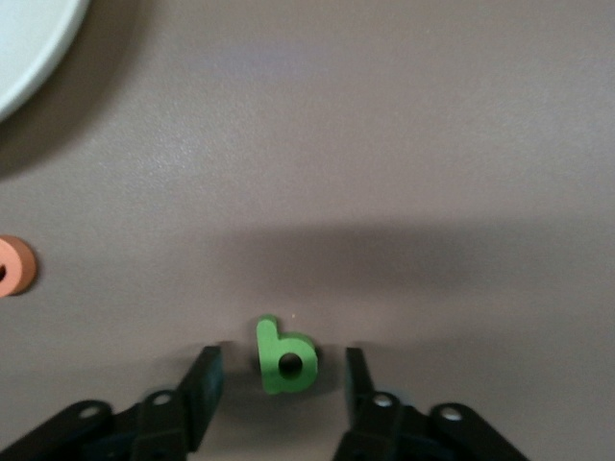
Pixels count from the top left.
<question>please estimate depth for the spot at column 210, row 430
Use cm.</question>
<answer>That's 16.5 centimeters.</answer>
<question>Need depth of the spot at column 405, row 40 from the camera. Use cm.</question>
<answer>Roughly 15.5 centimeters.</answer>
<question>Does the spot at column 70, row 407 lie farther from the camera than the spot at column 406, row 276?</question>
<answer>no</answer>
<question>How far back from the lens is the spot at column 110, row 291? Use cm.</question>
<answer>Its depth is about 15.9 centimeters.</answer>
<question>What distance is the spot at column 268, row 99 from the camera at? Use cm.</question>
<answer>Depth: 15.5 centimeters.</answer>
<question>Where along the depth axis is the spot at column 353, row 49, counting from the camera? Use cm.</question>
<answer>Close to 15.4 centimeters.</answer>
